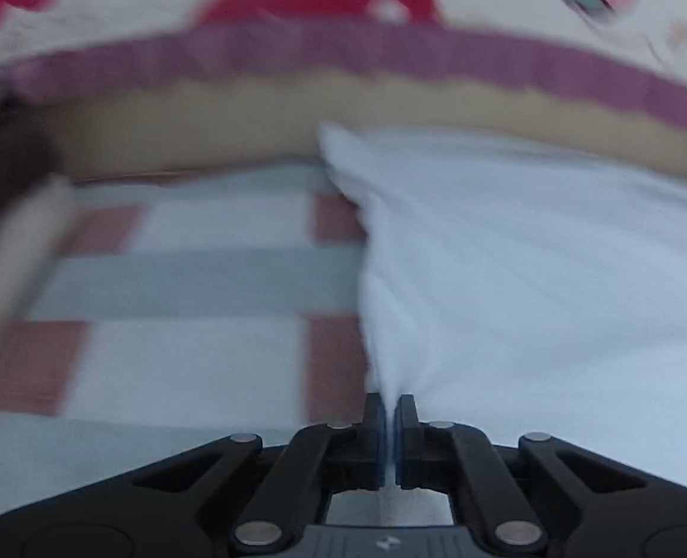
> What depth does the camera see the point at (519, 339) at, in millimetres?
235 mm.
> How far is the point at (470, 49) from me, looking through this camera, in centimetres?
30.6 cm.
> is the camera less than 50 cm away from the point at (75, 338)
Yes.
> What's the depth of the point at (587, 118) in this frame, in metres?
0.340 m.
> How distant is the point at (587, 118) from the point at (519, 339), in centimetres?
23.8 cm.
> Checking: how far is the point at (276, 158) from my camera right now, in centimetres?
37.9 cm.
